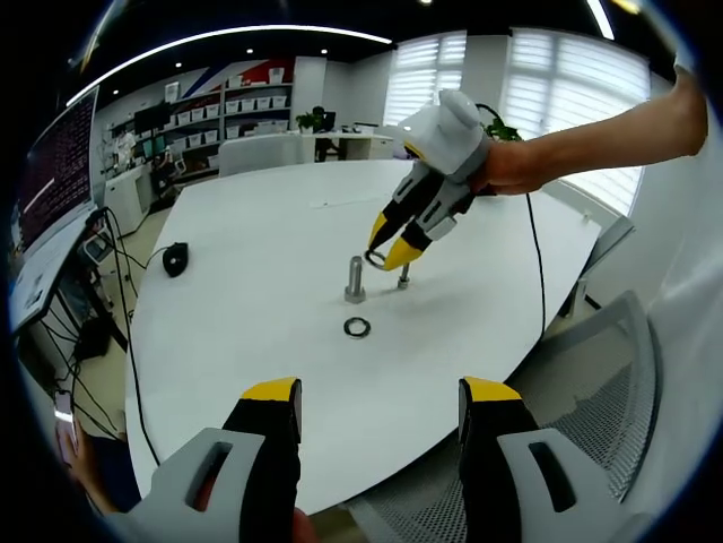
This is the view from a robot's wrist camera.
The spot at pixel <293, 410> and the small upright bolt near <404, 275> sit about 31.7 centimeters from each other.
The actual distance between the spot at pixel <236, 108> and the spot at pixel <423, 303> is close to 460.4 centimeters.
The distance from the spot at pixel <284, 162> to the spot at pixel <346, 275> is 90.9 centimeters.
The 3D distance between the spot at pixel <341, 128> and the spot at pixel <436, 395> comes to 363.5 centimeters.
